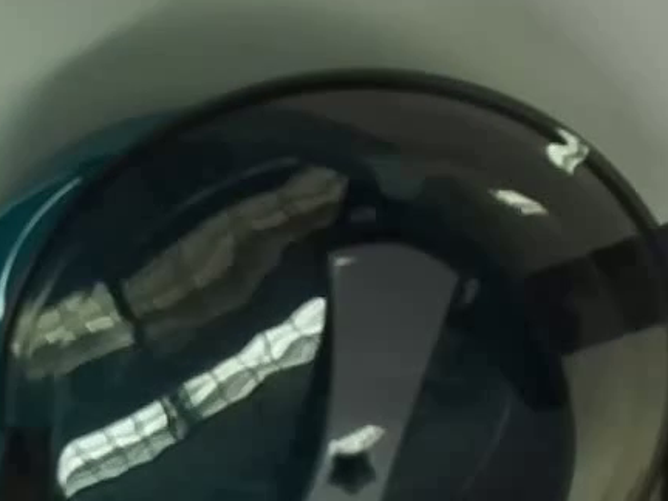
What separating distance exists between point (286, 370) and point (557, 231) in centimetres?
4.3

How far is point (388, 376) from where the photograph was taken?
0.168m

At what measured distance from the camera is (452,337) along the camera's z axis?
168mm

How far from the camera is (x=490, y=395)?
0.171m

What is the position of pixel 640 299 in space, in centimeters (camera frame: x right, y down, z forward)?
(4.3, 0.7, 17.4)

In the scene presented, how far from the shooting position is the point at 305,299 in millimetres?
165

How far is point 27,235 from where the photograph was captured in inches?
7.33

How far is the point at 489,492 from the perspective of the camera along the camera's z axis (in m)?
0.176

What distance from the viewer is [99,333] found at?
16.6 cm

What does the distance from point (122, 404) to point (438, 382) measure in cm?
4.7

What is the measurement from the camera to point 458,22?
0.605 ft

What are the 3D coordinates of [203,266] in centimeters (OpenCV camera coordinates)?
(-1.9, 0.2, 16.4)

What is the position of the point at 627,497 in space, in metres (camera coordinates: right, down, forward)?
(0.044, 0.038, 0.182)

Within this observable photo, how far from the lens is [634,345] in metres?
0.175
